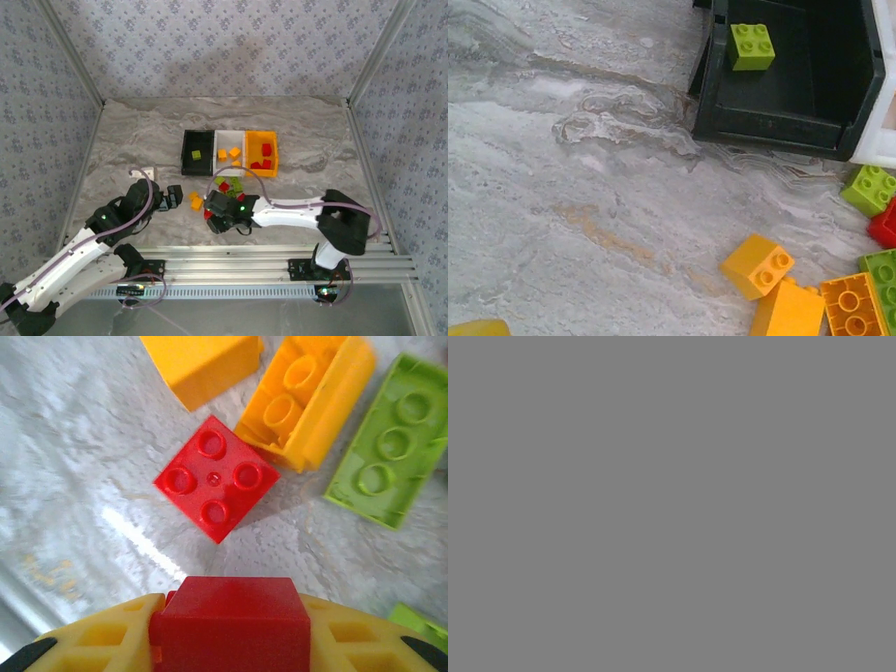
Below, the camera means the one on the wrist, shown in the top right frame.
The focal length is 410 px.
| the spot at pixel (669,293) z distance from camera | 0.258 m |
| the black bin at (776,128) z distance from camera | 0.279 m |
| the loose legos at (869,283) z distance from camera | 0.248 m |
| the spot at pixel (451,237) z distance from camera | 0.251 m |
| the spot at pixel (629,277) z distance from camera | 0.258 m |
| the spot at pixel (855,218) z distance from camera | 0.304 m |
